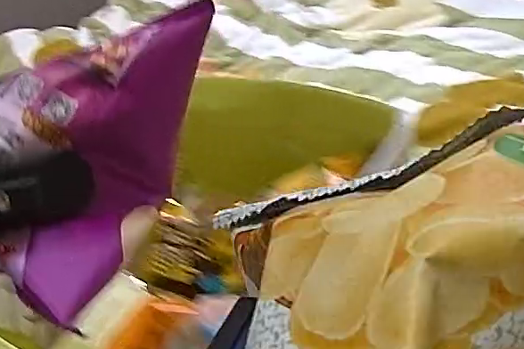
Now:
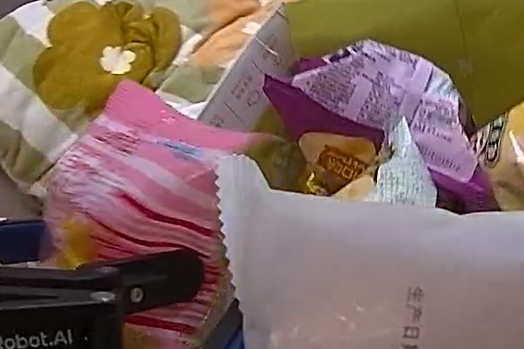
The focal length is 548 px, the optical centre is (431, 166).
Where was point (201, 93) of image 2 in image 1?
hidden
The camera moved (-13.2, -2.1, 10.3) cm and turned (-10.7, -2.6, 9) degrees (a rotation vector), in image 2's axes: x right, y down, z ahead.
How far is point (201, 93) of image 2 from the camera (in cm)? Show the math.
In image 1: hidden, so can't triangulate
Depth by eye ≈ 79.2 cm
